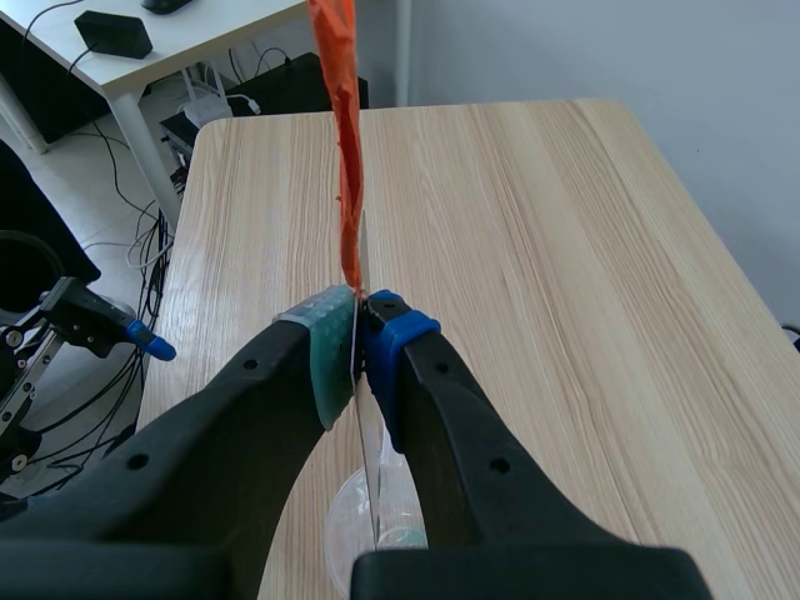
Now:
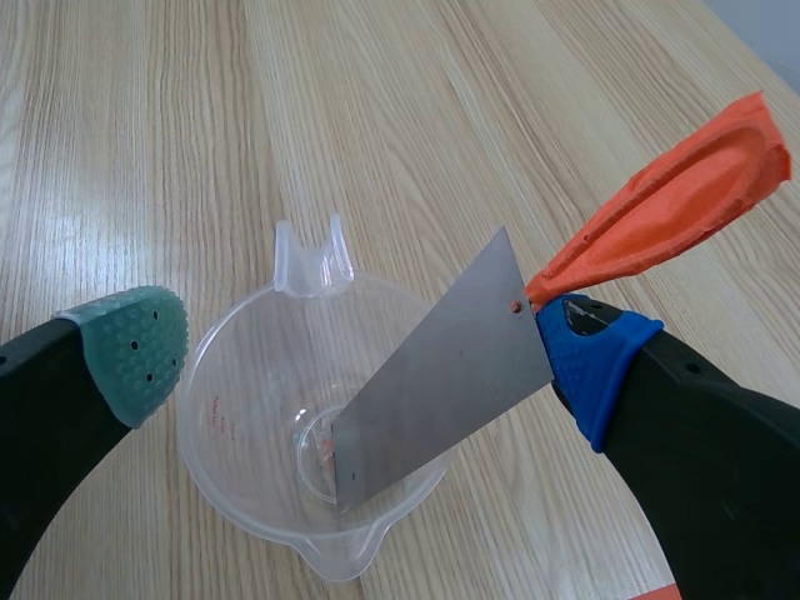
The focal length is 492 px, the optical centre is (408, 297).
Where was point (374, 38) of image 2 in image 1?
[451, 233]
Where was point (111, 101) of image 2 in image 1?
[262, 267]
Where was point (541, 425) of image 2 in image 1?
hidden
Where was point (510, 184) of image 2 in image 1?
[539, 370]
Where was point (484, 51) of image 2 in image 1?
[532, 253]
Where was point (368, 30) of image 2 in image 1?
[447, 226]
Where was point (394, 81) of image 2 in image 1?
[463, 273]
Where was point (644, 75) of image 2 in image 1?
[653, 286]
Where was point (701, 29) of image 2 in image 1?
[705, 249]
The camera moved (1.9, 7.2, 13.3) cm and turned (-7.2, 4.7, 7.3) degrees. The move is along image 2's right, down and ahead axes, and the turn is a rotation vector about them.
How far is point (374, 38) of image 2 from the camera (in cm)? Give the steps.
Match in image 1: (451, 233)
Lens distortion: small
Without the rotation = (451, 233) rotated by (7.2, -4.7, -7.3) degrees = (399, 167)
Disparity in y = 167 - 38 = 129 px
Pixels from centre = 167 - 297 = -130 px
Depth = (focal length * move down - pixels from centre * move ahead) / disparity = (492 * 7.2 - (-130) * 13.3) / 129 = (3542.4 - (-1729)) / 129 = 5271.4 / 129 = 40.9 cm
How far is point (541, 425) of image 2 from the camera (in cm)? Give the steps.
Match in image 1: hidden, so can't triangulate
Depth: about 24.6 cm
